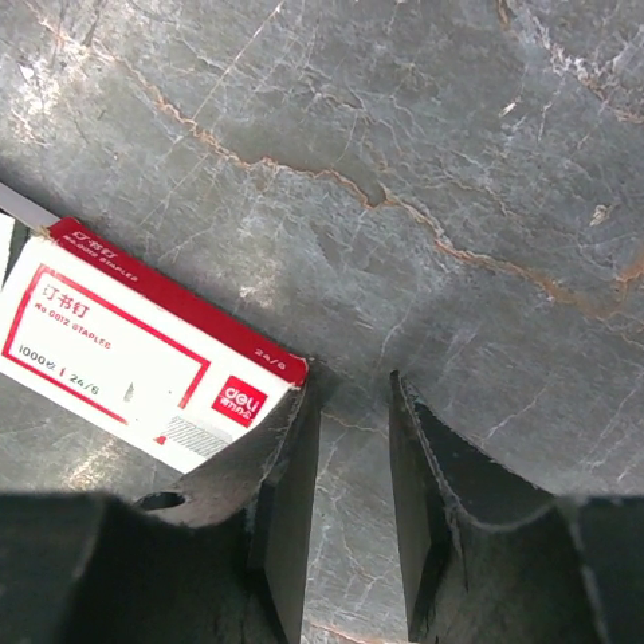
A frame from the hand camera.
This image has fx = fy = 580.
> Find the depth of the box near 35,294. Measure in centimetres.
Around 12.7 cm.
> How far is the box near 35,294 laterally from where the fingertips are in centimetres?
Left: 7.0 cm.
